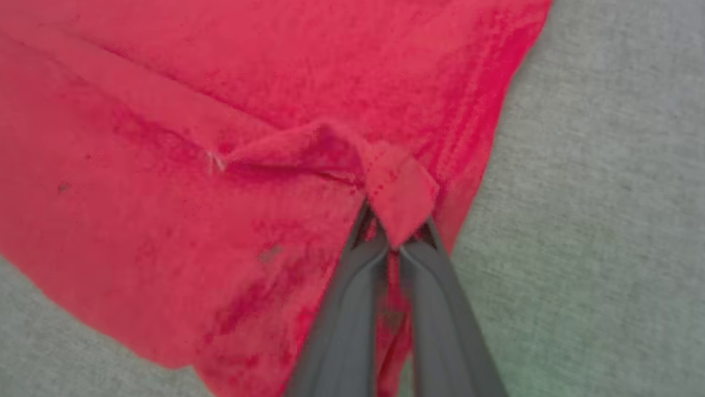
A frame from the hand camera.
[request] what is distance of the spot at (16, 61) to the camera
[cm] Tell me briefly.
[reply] The estimated depth of the spot at (16, 61) from the camera is 14.6 centimetres.
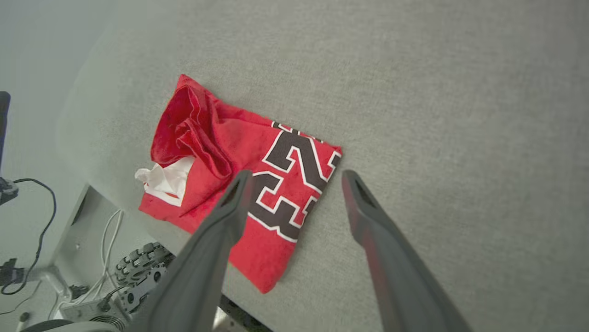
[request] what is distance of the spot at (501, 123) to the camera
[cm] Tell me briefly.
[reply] The estimated depth of the spot at (501, 123) from the camera is 17.5 centimetres.
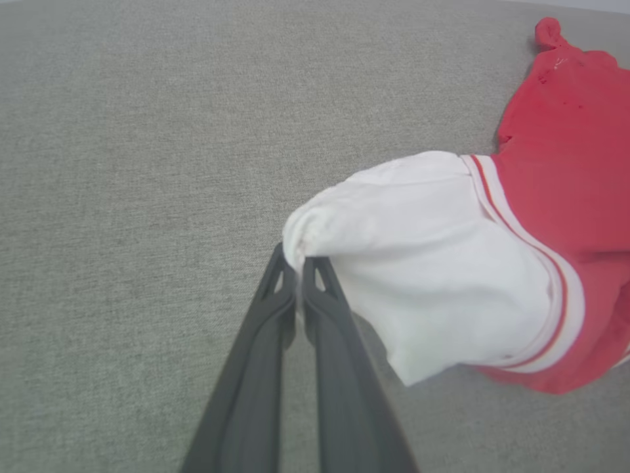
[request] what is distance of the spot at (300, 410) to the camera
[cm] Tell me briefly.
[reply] The estimated depth of the spot at (300, 410) from the camera is 14.5 centimetres.
